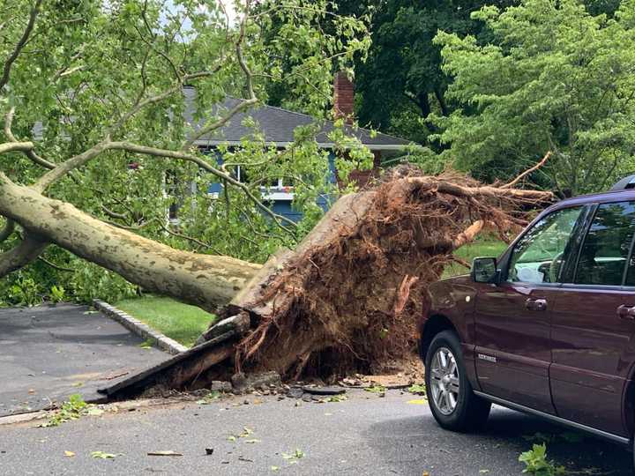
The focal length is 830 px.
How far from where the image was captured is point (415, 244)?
9719 millimetres

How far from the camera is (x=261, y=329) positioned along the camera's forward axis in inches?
343

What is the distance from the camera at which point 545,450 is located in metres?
5.68

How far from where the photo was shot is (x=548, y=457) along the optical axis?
5.66 meters

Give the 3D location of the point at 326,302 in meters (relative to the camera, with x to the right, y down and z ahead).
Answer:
(0.10, 0.71, 9.08)

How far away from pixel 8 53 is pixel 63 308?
5.69 m

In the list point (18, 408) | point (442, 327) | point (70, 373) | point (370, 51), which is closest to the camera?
point (442, 327)

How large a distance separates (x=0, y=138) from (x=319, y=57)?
243 inches

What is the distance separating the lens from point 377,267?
934 cm

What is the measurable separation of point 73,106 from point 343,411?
1085 centimetres

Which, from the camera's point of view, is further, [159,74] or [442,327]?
[159,74]

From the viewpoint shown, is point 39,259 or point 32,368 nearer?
point 32,368

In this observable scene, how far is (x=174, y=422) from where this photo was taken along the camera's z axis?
727cm

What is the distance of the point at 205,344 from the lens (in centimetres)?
858

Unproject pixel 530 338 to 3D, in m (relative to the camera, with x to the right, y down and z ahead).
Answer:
(1.38, 0.65, 5.41)

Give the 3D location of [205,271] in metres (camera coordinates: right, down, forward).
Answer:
(-1.53, 0.46, 11.37)

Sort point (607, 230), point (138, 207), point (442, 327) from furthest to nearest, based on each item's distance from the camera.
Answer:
1. point (138, 207)
2. point (442, 327)
3. point (607, 230)

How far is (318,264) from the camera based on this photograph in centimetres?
911

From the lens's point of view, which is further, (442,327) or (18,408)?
(18,408)

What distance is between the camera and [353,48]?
1456 cm

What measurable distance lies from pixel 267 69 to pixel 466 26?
23.0 m

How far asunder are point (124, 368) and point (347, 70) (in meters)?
6.93

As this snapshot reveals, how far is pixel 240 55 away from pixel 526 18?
12.5 meters
